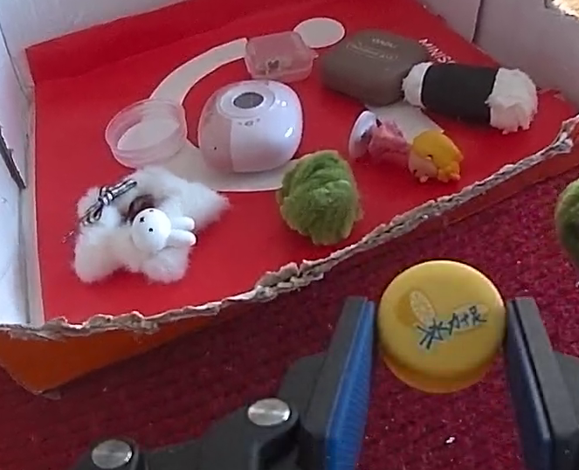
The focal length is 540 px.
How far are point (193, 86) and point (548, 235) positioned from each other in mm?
203

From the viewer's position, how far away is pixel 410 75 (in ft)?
0.821

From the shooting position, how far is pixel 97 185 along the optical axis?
0.243 meters

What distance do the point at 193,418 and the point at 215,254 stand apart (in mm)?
64

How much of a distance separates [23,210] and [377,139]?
176 millimetres

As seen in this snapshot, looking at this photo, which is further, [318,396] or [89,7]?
[89,7]

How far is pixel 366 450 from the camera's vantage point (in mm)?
158

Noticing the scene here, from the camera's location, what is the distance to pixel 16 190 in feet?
0.817

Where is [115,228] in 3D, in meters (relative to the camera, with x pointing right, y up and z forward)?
(-0.067, 0.001, 0.199)

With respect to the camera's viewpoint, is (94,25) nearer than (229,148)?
No

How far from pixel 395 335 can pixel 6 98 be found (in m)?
0.247

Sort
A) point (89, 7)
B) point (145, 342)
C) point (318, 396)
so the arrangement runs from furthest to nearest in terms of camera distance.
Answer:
1. point (89, 7)
2. point (145, 342)
3. point (318, 396)

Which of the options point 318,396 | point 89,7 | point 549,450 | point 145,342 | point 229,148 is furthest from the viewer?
point 89,7

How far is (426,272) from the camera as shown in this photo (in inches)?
4.88

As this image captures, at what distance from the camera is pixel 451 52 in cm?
29.3

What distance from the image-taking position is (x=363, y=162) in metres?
0.235

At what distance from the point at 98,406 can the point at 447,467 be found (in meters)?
0.119

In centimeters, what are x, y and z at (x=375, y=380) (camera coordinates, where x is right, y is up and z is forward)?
(2.7, -4.9, 17.3)

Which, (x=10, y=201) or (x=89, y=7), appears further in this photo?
(x=89, y=7)

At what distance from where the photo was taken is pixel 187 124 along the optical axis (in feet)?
0.883

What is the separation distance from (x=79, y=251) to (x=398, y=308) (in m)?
0.132

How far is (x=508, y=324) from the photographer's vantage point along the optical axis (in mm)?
106

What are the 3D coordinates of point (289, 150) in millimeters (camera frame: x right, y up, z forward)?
(0, 36, 230)
